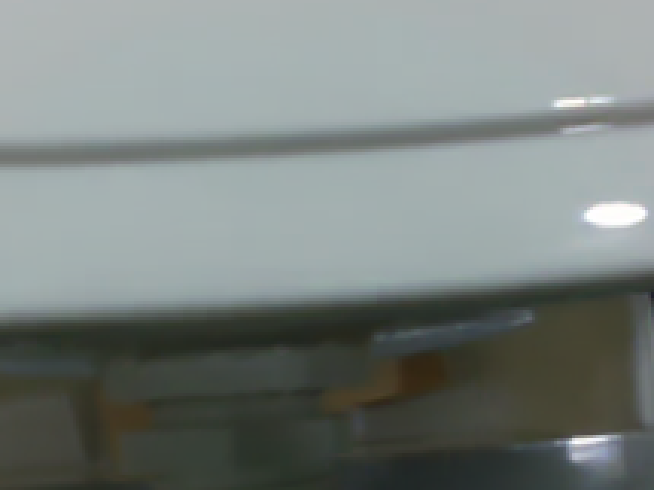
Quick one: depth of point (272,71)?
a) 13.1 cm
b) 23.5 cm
a
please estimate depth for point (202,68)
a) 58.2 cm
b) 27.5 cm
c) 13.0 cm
c
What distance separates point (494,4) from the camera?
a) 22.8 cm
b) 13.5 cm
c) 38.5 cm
b
